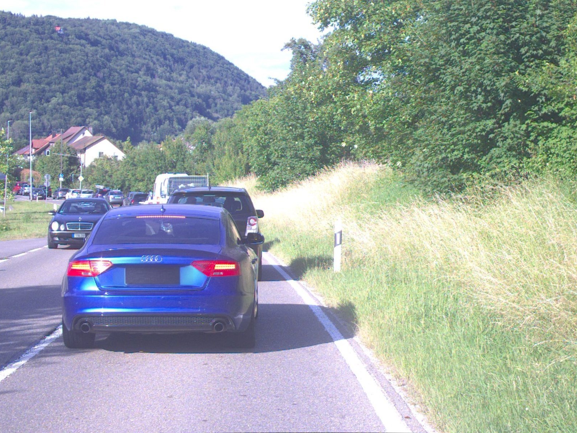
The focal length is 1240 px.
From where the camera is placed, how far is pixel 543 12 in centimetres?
2802

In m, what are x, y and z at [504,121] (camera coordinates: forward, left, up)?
(27.45, -4.81, 2.11)

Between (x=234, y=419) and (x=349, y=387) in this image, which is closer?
(x=234, y=419)

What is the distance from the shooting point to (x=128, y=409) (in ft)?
28.4

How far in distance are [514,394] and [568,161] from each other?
19988mm

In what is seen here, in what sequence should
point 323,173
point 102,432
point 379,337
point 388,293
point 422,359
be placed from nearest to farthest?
point 102,432, point 422,359, point 379,337, point 388,293, point 323,173

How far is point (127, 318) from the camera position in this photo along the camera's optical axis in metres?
10.8

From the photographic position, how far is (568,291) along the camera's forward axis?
12.8m

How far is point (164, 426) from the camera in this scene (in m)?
8.09

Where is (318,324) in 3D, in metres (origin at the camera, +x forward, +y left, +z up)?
(14.23, -0.35, -1.24)

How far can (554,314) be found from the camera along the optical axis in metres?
11.7

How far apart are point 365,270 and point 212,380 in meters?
10.9

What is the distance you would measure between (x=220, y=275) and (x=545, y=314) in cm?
321

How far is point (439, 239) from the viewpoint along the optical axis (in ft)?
67.8

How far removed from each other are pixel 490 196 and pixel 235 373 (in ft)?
47.6

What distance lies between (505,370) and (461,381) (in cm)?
34

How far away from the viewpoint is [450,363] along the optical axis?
993 cm

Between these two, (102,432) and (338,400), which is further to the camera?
(338,400)

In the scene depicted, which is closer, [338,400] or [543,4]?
[338,400]

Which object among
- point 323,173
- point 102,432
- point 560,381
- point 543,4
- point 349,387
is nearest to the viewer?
point 102,432

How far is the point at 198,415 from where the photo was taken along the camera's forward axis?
838 centimetres

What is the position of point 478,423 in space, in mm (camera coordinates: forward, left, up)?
(7542, -1162, -1253)

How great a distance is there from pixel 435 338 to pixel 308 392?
2386 mm
